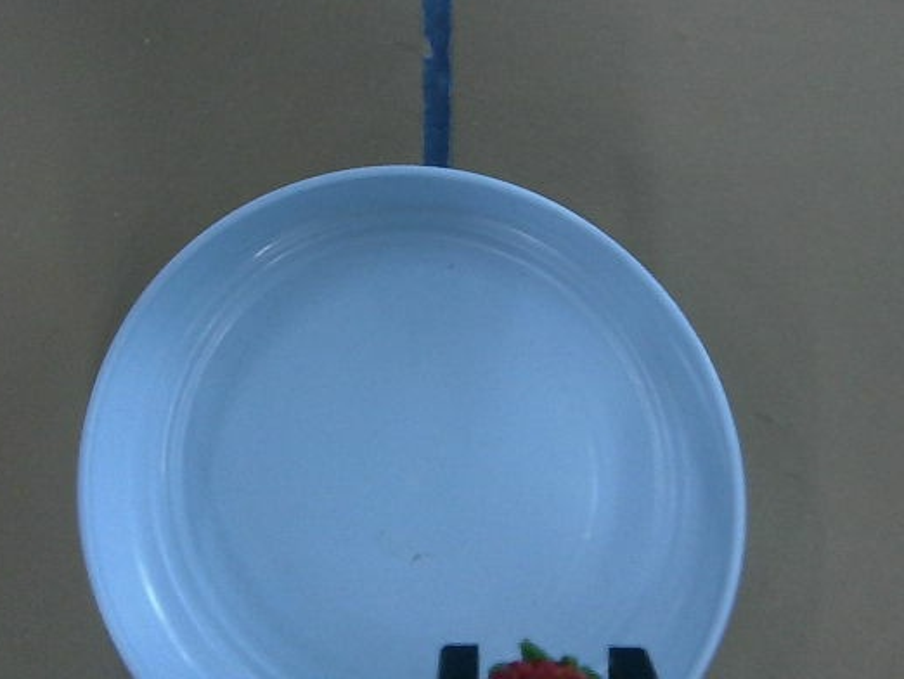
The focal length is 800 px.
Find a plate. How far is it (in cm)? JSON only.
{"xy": [402, 418], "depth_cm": 26.3}
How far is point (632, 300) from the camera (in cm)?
24.1
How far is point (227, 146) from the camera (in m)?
0.27
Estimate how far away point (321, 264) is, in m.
0.26
